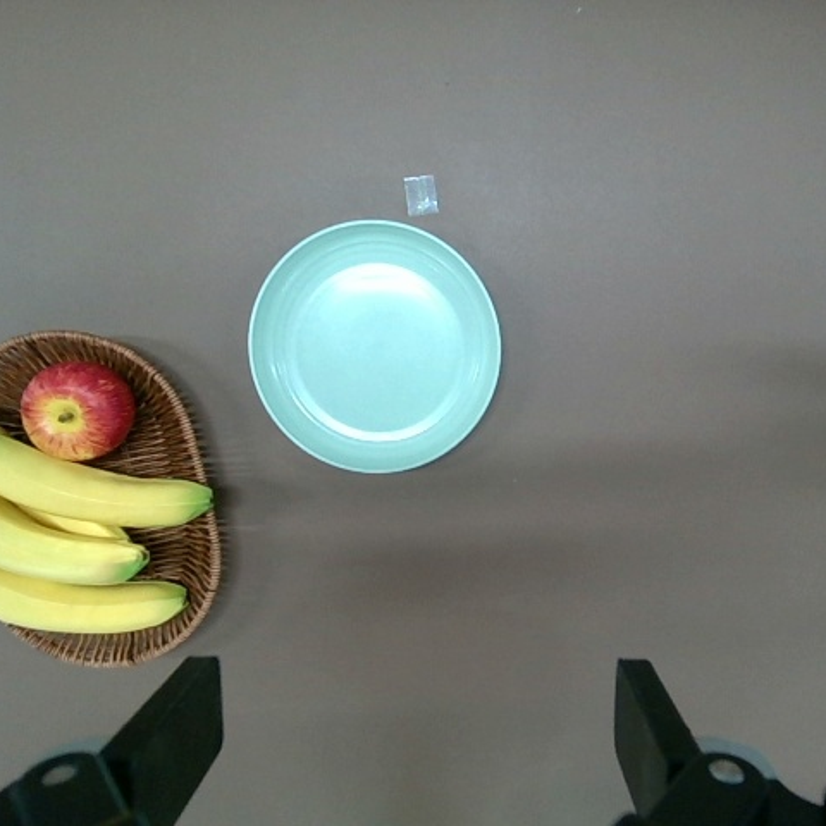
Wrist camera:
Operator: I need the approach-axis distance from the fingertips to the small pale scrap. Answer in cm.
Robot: 38.3
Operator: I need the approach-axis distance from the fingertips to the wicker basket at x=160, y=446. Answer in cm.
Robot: 38.1
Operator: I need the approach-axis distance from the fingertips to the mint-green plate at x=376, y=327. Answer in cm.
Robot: 38.4
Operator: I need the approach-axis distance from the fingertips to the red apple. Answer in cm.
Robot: 31.9
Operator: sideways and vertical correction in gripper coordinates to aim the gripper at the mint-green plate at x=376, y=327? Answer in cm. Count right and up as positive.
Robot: (-6.1, 10.4)
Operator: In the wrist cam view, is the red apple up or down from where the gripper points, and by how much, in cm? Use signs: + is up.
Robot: 4.7
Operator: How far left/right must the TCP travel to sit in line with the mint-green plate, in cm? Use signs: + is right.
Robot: -6.1
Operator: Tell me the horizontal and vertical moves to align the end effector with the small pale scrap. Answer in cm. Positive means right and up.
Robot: (-2.4, 20.7)
